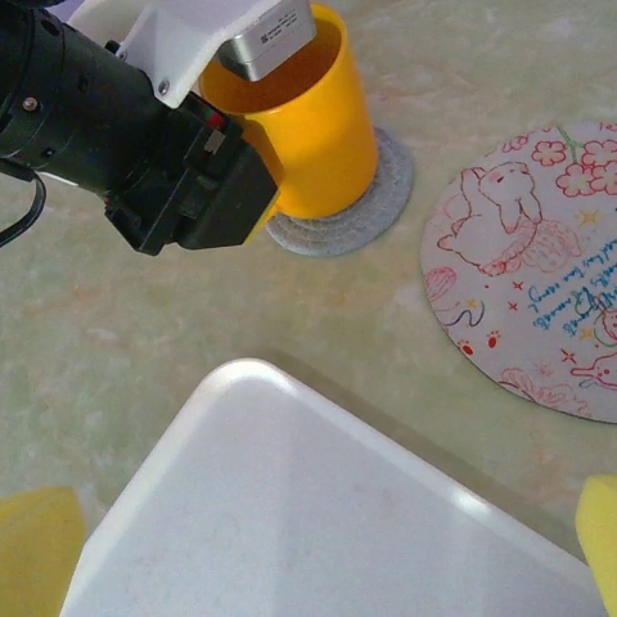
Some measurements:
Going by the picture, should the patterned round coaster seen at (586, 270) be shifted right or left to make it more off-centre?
right
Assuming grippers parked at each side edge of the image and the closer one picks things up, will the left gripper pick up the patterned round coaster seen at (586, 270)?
no
